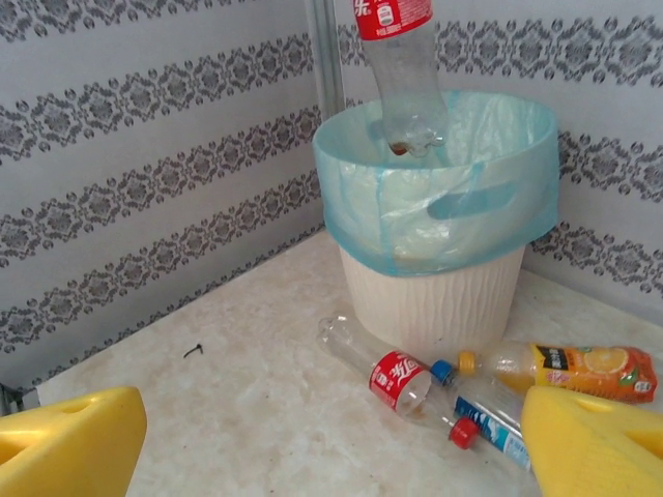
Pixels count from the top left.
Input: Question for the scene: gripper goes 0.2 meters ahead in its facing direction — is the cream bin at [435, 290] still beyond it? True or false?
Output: True
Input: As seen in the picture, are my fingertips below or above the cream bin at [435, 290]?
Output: Below
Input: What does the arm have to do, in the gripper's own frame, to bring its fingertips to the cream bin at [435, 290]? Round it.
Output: 0.11 meters to the right, 0.16 meters down and 0.31 meters forward
